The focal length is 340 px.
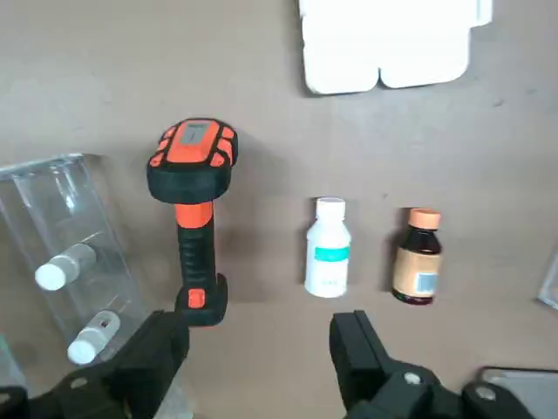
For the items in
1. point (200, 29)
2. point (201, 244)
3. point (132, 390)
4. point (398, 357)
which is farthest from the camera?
point (398, 357)

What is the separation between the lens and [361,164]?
14.17 inches

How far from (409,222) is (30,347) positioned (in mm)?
462

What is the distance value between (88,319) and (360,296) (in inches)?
12.66

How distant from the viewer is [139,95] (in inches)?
13.19

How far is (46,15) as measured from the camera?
1.030ft

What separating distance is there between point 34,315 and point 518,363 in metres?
0.597

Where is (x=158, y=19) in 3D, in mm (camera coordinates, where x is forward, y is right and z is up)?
(318, -117, 184)

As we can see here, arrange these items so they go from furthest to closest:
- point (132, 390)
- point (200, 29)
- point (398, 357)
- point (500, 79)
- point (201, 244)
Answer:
point (398, 357), point (500, 79), point (200, 29), point (201, 244), point (132, 390)

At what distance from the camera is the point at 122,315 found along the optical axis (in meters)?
0.393

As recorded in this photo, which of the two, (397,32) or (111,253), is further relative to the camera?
(111,253)

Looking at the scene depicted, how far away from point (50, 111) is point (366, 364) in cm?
37.9

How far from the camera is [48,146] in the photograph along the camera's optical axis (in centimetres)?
34.4

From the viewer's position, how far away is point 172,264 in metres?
0.380

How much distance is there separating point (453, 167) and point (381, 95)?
11.2 cm

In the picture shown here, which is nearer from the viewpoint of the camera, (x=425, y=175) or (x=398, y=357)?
(x=425, y=175)

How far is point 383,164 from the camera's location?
361 millimetres

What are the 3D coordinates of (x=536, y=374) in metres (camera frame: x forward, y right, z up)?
(0.422, 0.321, -0.203)

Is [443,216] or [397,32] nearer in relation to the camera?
[397,32]

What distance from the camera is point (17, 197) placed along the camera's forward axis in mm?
354

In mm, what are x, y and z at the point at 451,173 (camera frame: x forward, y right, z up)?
(366, 185, 43)

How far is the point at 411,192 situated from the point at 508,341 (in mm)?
239

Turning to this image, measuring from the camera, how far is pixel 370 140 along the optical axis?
35.4 centimetres
